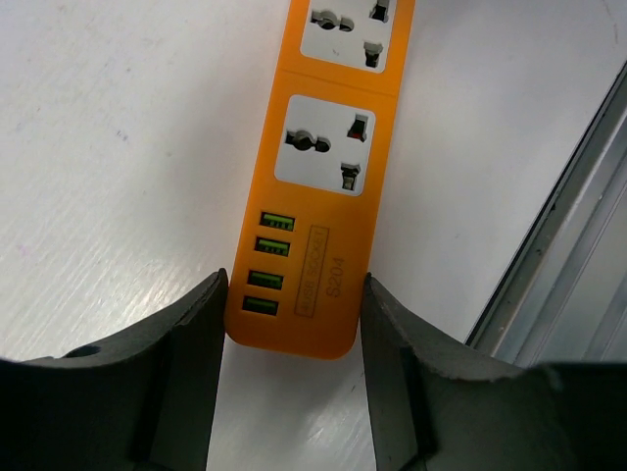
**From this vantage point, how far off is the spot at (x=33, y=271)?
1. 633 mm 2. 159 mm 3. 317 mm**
2

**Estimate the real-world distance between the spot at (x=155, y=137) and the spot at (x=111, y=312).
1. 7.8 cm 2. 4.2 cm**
1

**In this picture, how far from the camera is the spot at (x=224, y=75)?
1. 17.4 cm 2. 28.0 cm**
1

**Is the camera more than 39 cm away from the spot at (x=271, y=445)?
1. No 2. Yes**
1

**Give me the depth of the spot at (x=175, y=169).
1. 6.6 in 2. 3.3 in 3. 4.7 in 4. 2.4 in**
1

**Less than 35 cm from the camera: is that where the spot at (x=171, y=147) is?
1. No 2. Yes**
2

